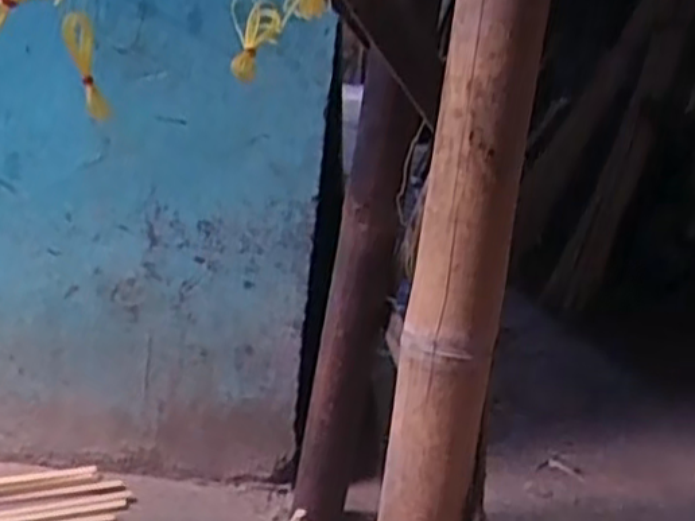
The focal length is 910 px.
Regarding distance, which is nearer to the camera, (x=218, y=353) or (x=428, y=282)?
(x=428, y=282)

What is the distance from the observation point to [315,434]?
1005 millimetres

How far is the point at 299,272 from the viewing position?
40.68 inches

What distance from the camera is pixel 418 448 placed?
56.8cm

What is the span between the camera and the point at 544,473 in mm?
1246

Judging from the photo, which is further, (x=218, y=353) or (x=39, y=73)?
(x=218, y=353)

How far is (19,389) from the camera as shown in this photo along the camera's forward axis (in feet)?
3.410

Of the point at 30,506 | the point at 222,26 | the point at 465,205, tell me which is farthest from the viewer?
the point at 30,506

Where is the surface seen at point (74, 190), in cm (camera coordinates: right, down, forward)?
(-28.8, -7.4, 95.9)

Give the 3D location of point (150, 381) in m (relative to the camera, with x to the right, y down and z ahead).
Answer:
(-0.230, 0.142, 1.058)

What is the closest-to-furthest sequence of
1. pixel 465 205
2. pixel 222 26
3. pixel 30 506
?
pixel 465 205
pixel 222 26
pixel 30 506

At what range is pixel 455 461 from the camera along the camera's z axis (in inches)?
22.44

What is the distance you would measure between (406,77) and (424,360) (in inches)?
6.93

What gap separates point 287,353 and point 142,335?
168 millimetres

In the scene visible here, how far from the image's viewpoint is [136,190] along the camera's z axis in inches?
38.21

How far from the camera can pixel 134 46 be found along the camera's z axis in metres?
0.903

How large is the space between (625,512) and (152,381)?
626mm

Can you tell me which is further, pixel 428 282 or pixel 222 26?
pixel 222 26

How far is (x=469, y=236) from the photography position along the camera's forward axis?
0.542m

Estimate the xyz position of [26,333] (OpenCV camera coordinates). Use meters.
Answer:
(-0.362, 0.082, 1.022)

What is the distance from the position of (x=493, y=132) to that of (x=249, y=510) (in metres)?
0.685

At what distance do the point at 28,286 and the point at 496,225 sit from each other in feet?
2.079

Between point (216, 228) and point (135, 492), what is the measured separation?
32.7 centimetres
